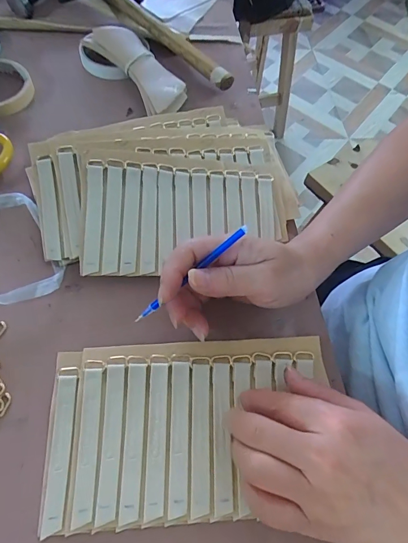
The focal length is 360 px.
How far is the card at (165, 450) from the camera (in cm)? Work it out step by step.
Edge pixels: (51, 401), (327, 383)
Real span ≈ 20.2 cm
Span in the image = sqrt((327 - 51)^2 + (401 - 383)^2) = 277 px
Depth = focal length * real span / span in the image = 360 * 20.2 / 277 = 26.3 cm
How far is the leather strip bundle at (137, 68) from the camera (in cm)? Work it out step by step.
Edge pixels: (85, 35), (182, 105)
Real span ≈ 14.5 cm
Span in the image = sqrt((182 - 85)^2 + (105 - 35)^2) = 120 px
Depth = focal length * real span / span in the image = 360 * 14.5 / 120 = 43.5 cm
